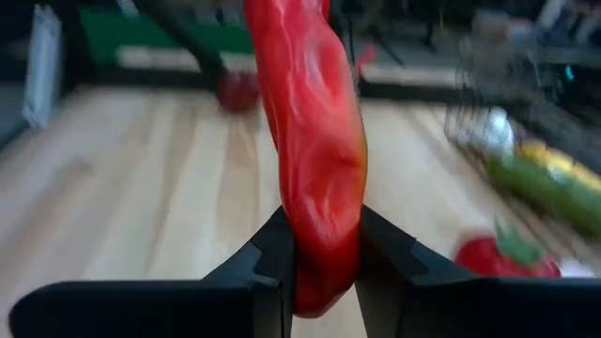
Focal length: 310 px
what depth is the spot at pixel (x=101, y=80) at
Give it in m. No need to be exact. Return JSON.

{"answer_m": 0.47}

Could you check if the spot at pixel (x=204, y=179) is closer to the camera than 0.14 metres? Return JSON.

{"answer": false}

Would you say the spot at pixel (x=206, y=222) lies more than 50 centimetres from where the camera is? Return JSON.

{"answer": false}

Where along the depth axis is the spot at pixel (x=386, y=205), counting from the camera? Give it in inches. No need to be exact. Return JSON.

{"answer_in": 13}

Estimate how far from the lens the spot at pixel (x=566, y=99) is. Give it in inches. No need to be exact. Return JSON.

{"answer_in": 99}

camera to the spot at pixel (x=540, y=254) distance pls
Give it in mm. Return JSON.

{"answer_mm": 212}

